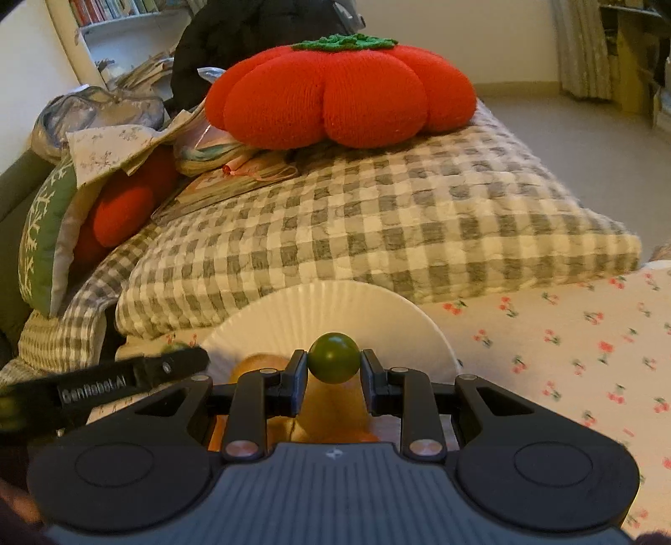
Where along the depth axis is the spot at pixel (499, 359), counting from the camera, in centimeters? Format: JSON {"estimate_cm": 19.3}
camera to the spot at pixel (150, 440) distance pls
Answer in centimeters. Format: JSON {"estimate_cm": 5.3}
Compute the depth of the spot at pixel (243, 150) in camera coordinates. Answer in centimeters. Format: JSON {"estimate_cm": 44.4}
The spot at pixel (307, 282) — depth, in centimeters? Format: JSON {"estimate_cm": 26.8}
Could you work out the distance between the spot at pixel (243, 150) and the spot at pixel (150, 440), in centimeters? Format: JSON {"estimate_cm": 47.3}
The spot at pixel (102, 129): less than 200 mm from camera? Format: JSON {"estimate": false}
